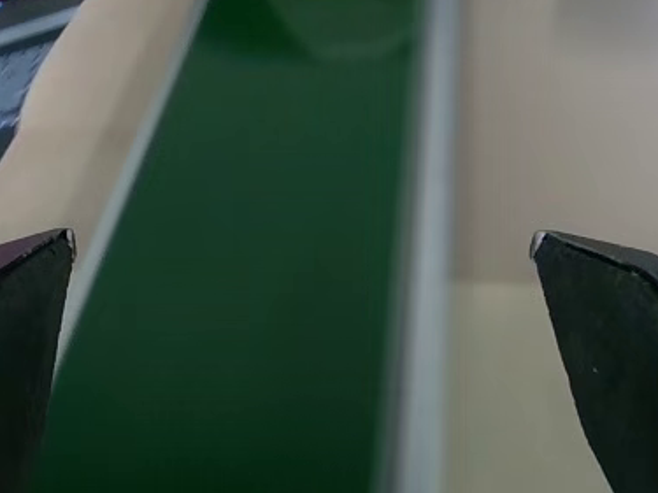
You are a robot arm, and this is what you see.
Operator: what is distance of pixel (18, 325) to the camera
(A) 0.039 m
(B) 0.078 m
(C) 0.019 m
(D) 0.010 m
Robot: B
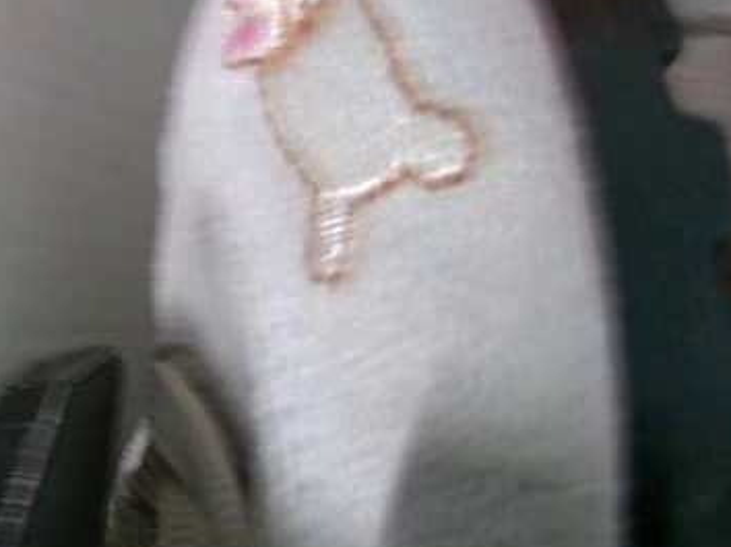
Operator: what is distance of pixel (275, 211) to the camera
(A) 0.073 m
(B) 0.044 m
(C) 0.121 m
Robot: A
